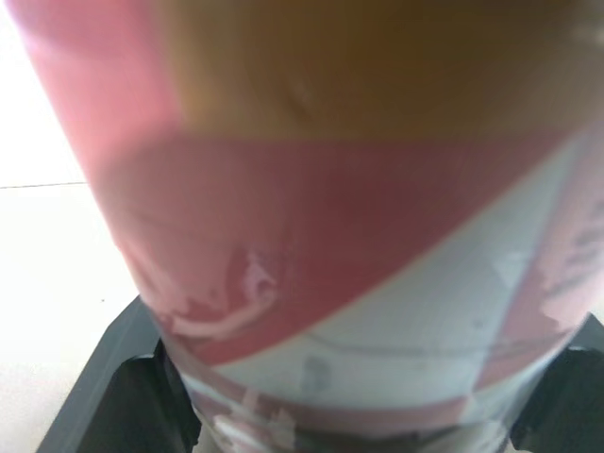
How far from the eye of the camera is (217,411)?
0.209ft

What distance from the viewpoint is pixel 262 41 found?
42 mm

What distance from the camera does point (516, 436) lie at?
6.8 cm

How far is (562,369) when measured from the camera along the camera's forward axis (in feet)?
0.20

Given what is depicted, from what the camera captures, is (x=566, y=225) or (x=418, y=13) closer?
(x=418, y=13)

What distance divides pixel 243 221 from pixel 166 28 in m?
0.03

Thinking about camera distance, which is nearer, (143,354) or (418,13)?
(418,13)

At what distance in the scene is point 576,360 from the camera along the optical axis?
0.06 m

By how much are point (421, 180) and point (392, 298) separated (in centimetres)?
1.8

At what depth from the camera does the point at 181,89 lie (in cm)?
4.8

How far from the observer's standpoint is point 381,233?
0.05 metres

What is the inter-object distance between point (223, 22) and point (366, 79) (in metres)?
0.02

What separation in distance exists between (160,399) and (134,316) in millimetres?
16

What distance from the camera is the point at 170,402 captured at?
6.6cm

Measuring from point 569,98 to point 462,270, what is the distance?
27 millimetres

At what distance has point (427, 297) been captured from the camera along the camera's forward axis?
55 millimetres

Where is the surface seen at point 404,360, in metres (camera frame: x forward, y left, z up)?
(0.057, -0.016, -0.021)

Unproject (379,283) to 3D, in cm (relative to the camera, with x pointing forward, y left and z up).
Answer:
(5.3, -1.1, -0.8)

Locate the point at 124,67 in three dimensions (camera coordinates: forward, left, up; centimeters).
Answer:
(5.2, 2.5, 2.2)

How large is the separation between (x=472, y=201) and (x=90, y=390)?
6.4 cm
